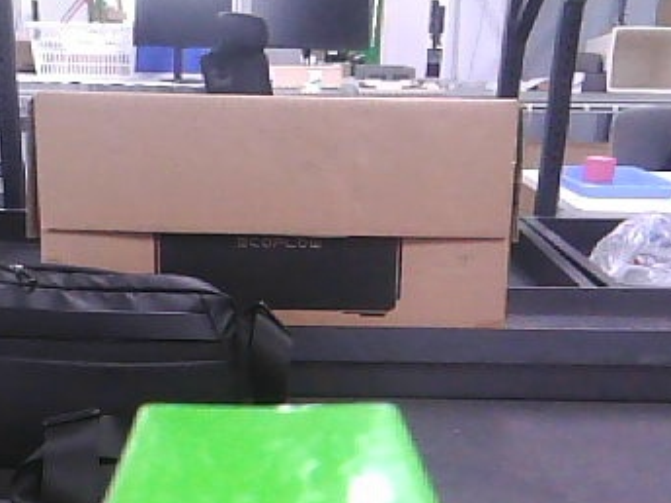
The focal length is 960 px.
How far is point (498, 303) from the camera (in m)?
0.94
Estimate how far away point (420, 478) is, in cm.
9.5
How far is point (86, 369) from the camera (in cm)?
77.6
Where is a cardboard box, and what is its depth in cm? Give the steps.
Location: (338, 209)
Edges: (40, 205), (511, 213)
Size in the image = √((511 − 40)² + (213 − 205)²) = 471 px
Real size ≈ 44.1 cm
Depth = focal length × real size ÷ size in the image = 960 × 44.1 ÷ 471 = 89.9 cm
